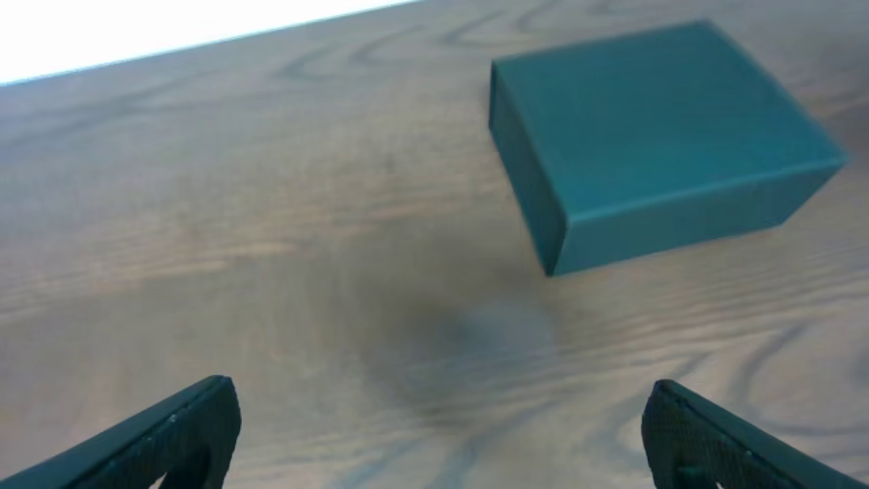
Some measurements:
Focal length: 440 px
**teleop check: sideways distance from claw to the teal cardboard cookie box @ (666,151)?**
0.159 m right.

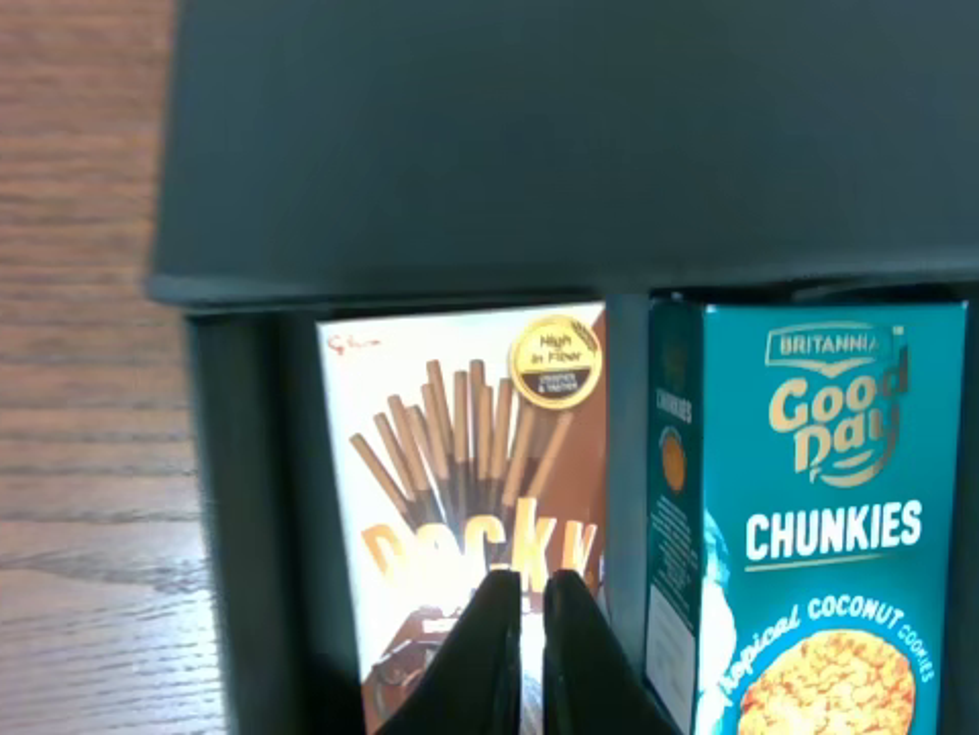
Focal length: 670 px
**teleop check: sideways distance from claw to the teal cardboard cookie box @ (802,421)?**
0.072 m right.

